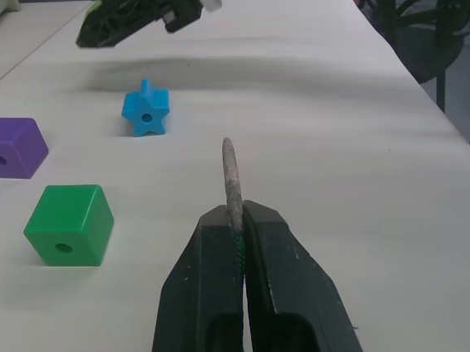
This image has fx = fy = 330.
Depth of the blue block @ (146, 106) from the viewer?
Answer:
~22 centimetres
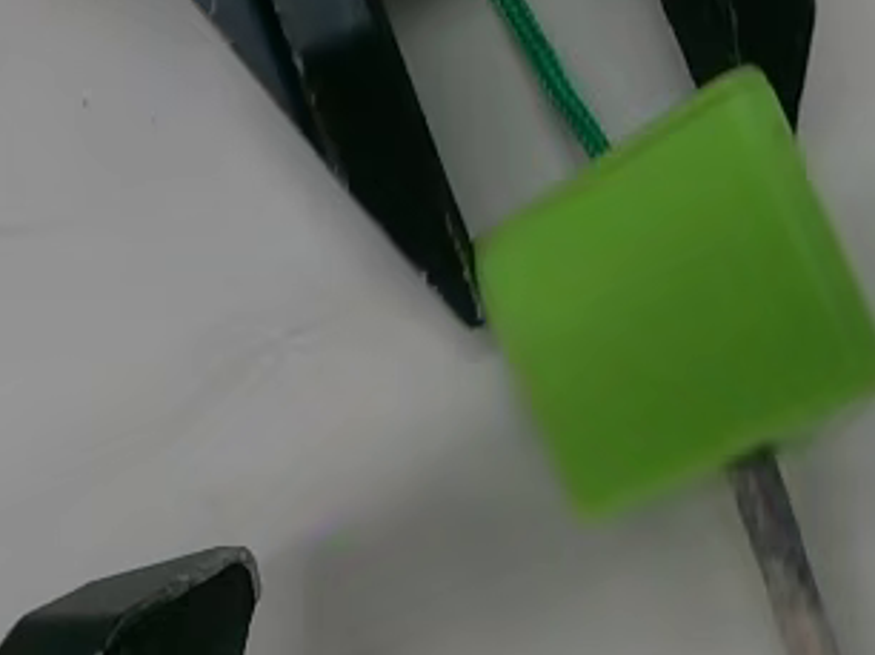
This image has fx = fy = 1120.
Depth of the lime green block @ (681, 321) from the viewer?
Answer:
~10 centimetres
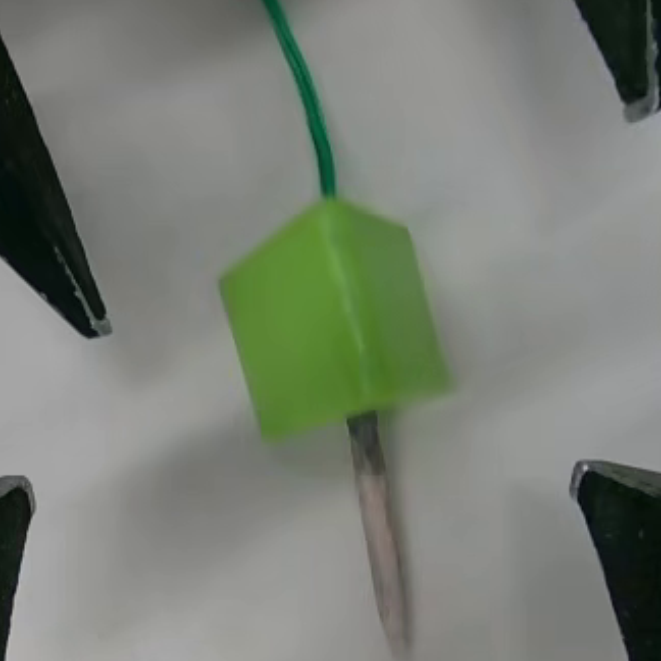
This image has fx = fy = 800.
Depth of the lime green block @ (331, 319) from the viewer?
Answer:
~12 centimetres
